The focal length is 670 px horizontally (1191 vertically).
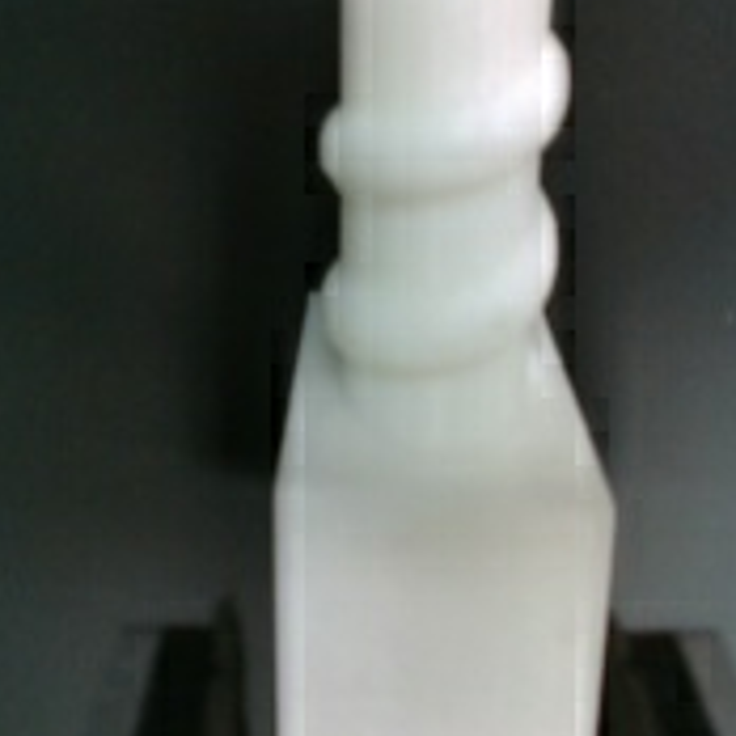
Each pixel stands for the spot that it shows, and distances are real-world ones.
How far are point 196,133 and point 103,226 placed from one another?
0.047 ft

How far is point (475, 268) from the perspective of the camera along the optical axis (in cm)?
6.1

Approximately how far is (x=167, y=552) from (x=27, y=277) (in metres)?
0.028

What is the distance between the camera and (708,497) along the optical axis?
0.300ft

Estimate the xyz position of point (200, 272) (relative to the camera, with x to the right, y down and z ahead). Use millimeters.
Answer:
(-22, -7, 88)

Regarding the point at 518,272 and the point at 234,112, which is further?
the point at 234,112

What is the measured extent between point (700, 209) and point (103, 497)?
3.25 inches

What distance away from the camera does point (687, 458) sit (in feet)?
0.296

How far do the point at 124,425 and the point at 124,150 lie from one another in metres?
0.022

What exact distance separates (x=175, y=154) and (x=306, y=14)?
0.020 m

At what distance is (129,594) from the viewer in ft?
0.324

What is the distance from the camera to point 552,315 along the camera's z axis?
0.287 feet

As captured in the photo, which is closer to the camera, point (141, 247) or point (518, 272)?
point (518, 272)

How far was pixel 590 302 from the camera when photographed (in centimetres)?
8.6

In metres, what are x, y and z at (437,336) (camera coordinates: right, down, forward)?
(0.006, -0.002, 0.061)

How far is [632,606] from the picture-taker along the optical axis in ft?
0.315

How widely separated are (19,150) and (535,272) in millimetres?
64

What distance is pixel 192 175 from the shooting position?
0.085 metres

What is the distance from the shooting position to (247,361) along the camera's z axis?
90 millimetres

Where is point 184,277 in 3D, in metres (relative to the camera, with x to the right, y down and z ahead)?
(-0.024, -0.007, 0.088)
